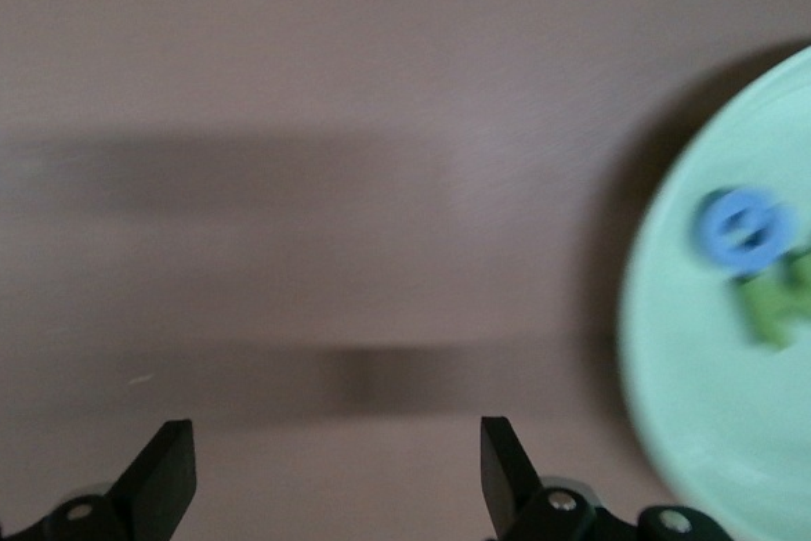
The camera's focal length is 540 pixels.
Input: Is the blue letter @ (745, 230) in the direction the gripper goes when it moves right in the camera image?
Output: Yes.
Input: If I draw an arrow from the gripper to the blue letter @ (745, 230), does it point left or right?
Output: Right.
